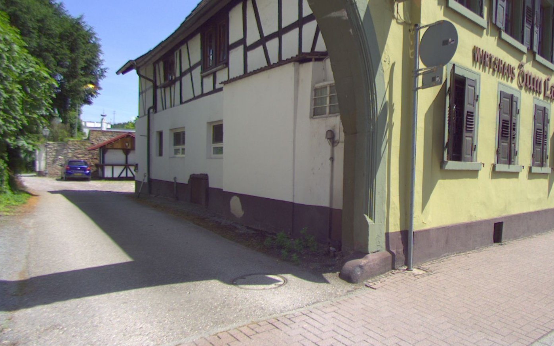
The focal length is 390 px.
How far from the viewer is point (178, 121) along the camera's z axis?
1340 cm

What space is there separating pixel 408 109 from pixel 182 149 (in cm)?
946

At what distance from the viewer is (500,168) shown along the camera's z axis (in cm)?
722

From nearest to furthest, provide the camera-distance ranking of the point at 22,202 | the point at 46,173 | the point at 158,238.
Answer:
1. the point at 158,238
2. the point at 22,202
3. the point at 46,173

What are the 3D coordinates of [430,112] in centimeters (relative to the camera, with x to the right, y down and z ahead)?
(226, -86, 564)

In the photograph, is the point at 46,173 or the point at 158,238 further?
the point at 46,173

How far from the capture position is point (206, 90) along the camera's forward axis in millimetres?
11678

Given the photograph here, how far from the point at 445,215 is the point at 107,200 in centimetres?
1075

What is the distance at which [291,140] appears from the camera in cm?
717

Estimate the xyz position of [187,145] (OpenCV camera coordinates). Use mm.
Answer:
(-2783, -848, 12706)

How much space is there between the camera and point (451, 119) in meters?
5.76

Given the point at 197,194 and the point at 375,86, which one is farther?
the point at 197,194

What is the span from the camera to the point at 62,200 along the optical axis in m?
12.9

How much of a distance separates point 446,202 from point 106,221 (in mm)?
7001

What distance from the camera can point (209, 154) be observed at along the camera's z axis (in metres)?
11.5

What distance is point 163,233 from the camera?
7588 mm

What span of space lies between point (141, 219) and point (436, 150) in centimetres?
658

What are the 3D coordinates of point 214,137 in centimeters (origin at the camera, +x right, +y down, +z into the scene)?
(-173, -97, 1133)

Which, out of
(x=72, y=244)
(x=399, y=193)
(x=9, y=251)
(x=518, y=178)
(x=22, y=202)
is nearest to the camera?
(x=399, y=193)

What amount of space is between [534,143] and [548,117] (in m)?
1.00

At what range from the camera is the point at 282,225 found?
7.43 metres

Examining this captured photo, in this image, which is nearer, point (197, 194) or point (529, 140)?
point (529, 140)

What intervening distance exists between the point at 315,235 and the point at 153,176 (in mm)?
10801
